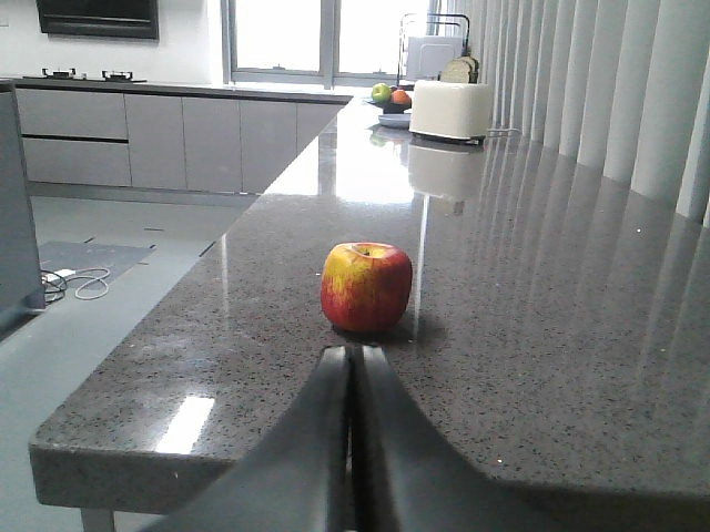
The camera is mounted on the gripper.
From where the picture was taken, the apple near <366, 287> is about 16.2 inches away.
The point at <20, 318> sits 81.8 inches from the camera.
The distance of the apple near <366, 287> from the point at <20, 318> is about 83.0 inches.
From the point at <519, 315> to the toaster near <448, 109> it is 48.7 inches.
